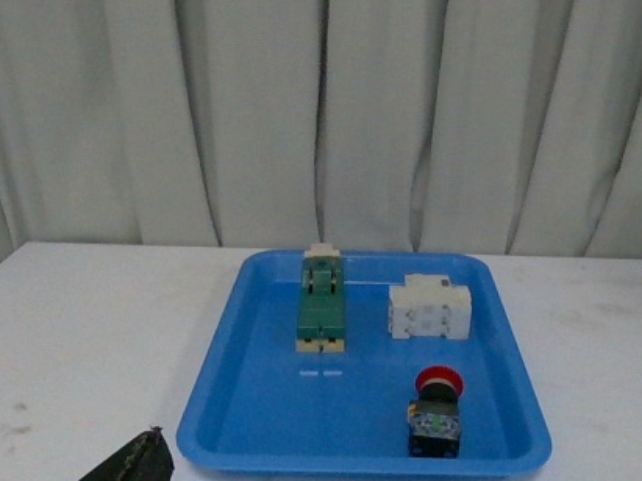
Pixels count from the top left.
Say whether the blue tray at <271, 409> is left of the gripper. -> yes
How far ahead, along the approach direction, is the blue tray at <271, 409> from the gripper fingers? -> ~31.9 cm
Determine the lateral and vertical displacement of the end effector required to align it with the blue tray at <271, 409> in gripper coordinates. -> 7.7 cm to the left and 25.7 cm down
